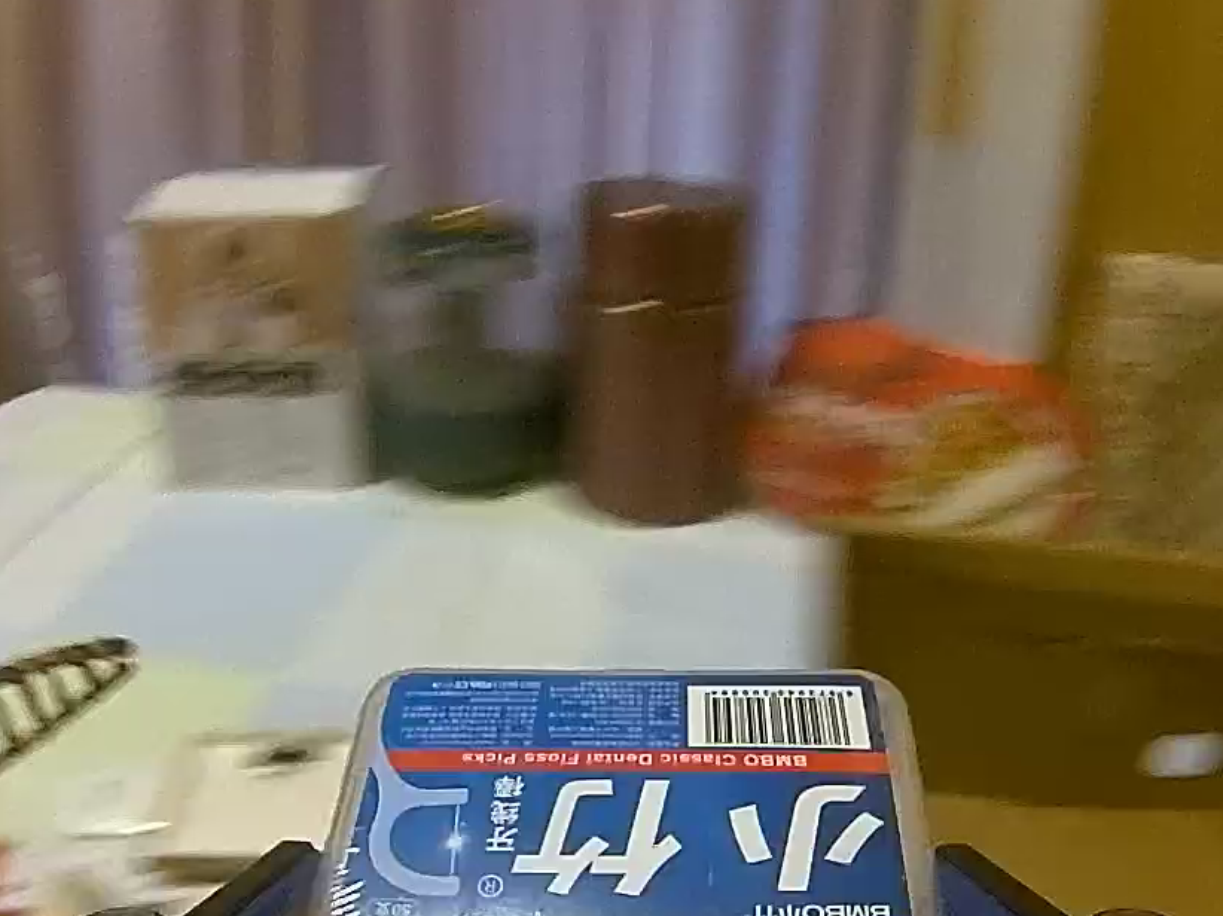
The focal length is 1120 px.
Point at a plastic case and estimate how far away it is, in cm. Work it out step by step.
Position in the image: (566, 863)
Edge pixels: (325, 864), (932, 864)
Size in the image = 932 - 325 = 607 px
True size ≈ 6.9 cm
Distance from the camera = focal length · true size / size in the image = 1120 · 6.9 / 607 = 12.7 cm
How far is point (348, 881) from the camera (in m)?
0.121
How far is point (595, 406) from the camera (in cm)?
64.7
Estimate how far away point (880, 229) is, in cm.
140.9
